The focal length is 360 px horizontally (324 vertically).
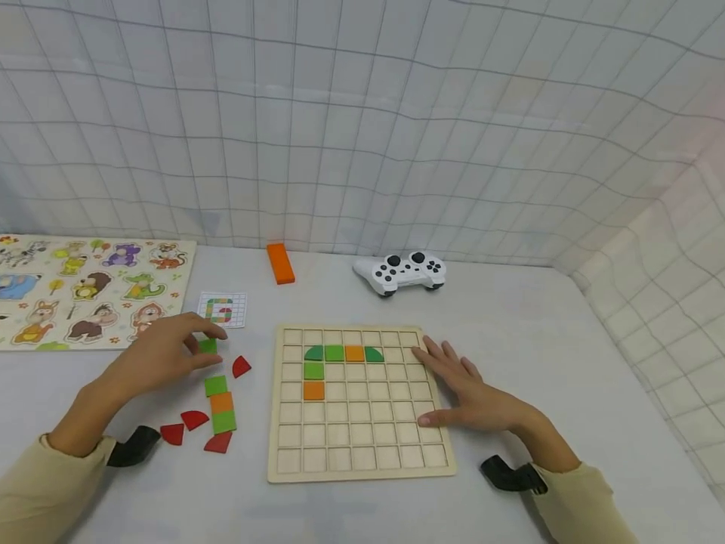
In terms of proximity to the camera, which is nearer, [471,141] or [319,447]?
[319,447]

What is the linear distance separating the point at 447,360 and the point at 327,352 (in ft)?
0.577

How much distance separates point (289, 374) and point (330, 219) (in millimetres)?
280

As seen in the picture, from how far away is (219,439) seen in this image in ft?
1.329

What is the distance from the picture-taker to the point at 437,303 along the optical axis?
0.620m

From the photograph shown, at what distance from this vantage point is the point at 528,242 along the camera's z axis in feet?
2.270

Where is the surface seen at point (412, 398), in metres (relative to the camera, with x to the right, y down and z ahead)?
(0.066, 0.188, 0.492)

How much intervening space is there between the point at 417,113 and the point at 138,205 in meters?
0.433

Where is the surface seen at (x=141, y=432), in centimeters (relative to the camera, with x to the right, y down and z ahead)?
(-23.1, 18.6, 36.5)

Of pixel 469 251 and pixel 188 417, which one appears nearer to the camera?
pixel 188 417

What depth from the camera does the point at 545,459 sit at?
1.328ft

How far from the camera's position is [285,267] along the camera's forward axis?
0.596 m

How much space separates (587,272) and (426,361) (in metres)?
0.407

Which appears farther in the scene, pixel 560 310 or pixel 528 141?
pixel 560 310

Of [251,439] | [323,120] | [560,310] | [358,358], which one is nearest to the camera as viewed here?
[251,439]

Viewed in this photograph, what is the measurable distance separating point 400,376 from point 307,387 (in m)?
0.132

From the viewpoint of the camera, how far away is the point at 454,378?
482mm

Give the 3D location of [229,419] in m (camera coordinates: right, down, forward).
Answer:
(-0.159, 0.196, 0.424)

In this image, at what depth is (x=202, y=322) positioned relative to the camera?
0.427m

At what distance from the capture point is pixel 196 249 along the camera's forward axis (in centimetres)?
59.1

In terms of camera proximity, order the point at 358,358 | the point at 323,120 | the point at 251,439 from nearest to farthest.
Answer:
the point at 251,439
the point at 323,120
the point at 358,358

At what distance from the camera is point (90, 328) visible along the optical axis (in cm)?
46.1

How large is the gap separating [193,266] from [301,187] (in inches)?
8.87
